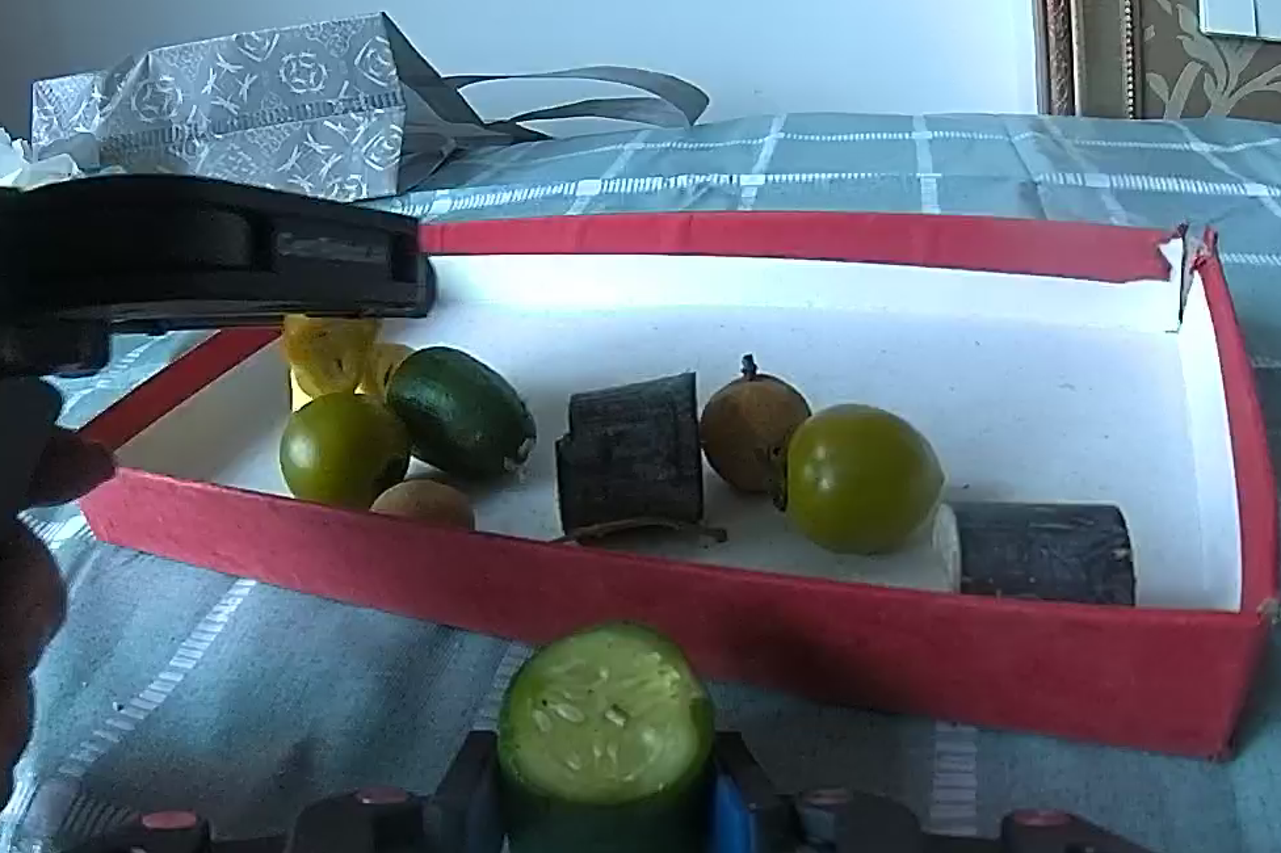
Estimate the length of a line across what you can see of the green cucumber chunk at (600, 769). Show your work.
Physical span ≈ 2.7 cm
Opposite edges: (500, 769), (709, 769)
Span in the image = 709 − 500 = 209 px
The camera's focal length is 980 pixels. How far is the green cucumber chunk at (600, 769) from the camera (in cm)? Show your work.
Depth = focal length × physical span ÷ span in the image = 980 × 2.7 ÷ 209 = 12.7 cm
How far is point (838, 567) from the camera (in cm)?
21.5
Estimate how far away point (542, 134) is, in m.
0.66
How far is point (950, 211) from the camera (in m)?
0.41
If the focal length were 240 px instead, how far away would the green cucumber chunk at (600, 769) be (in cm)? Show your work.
Depth = focal length × physical span ÷ span in the image = 240 × 2.7 ÷ 209 = 3.1 cm
